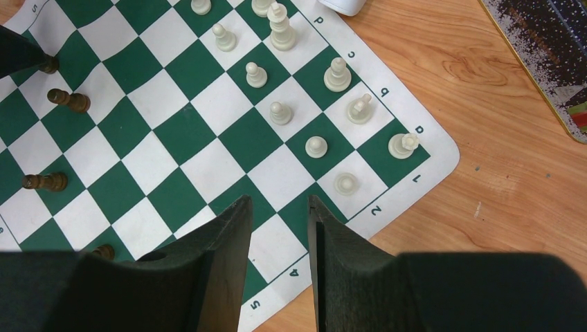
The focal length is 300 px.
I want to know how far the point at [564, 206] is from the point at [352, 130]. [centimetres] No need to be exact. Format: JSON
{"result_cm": 15}
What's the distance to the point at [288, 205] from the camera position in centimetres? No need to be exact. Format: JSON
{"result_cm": 22}
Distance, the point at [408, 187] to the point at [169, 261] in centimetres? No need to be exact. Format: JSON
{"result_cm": 18}
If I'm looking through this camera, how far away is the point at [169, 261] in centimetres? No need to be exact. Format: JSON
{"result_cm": 7}
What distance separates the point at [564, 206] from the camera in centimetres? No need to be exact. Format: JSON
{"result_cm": 20}
